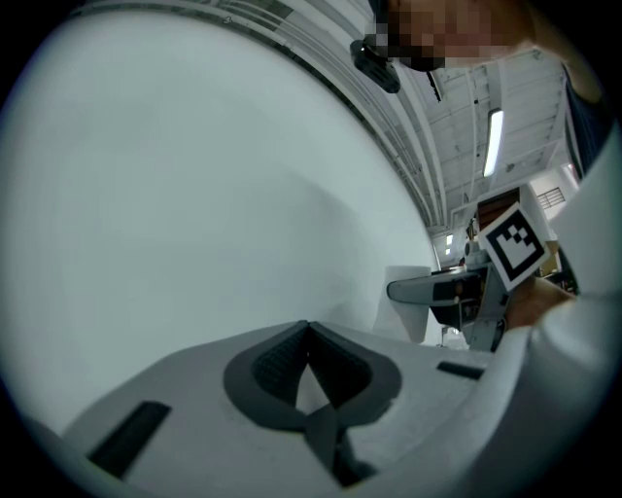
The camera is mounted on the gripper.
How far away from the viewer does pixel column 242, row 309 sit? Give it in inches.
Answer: Approx. 4.5 in.
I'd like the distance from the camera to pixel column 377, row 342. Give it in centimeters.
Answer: Approx. 6.8 cm.
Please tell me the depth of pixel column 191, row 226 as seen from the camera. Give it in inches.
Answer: Approx. 4.0 in.
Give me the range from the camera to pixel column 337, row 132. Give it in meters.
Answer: Approx. 0.430 m.
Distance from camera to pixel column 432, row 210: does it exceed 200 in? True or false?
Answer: False.
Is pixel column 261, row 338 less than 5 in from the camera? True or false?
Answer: True.
